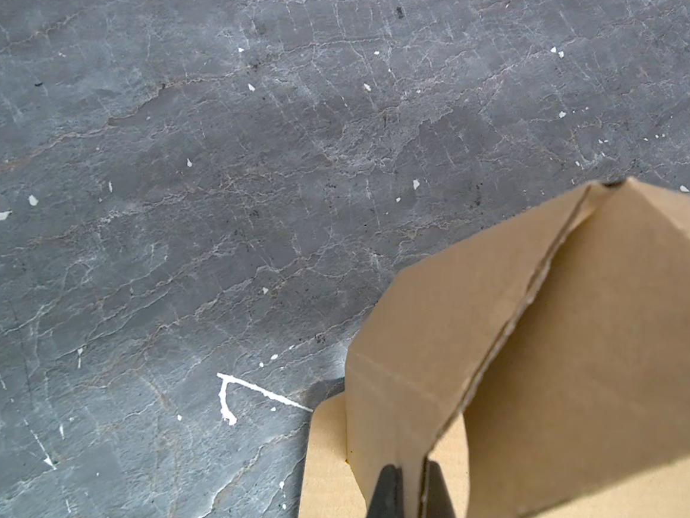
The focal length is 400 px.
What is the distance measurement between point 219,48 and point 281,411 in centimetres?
20.3

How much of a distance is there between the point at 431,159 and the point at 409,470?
0.215 meters

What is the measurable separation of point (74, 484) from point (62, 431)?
0.075 ft

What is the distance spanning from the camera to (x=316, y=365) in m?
0.227

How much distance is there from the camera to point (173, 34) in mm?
258

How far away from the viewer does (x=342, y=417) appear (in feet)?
0.713

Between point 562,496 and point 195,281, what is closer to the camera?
point 562,496

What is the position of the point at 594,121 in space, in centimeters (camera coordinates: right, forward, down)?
(19.9, 29.0, -10.3)

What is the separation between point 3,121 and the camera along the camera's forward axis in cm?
23.6

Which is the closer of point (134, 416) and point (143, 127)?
point (134, 416)

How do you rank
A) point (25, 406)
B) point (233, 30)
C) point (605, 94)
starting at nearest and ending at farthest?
point (25, 406), point (233, 30), point (605, 94)

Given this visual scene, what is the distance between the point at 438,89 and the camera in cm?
27.6

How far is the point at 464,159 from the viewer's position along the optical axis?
0.267 metres

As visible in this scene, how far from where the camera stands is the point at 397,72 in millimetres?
274

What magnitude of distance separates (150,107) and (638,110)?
35.8 centimetres

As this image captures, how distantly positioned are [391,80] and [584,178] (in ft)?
0.520

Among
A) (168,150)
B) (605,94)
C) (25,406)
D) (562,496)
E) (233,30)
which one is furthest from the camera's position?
(605,94)

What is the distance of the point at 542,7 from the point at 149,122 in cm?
30.2

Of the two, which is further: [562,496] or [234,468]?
[234,468]

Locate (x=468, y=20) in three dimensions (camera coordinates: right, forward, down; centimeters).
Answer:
(9.5, 29.3, -16.8)

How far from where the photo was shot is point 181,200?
23.8cm

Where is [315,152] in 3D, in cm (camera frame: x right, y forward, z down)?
(-1.6, 25.4, -6.1)

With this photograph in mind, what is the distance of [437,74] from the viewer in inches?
10.97
